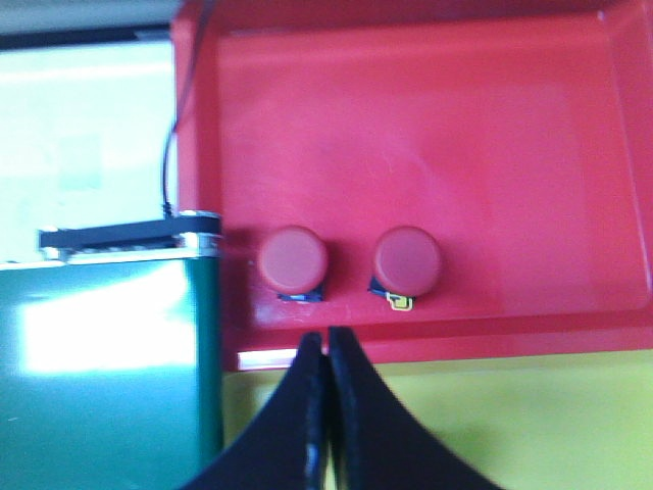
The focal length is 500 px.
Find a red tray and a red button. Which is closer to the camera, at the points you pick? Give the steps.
Red tray: pixel (488, 125), depth ≈ 36.1 cm
Red button: pixel (406, 255), depth ≈ 26.8 cm
Comparison: 26.8 < 36.1
Answer: red button
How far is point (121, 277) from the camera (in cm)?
27.8
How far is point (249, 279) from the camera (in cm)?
34.5
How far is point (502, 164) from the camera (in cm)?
35.7
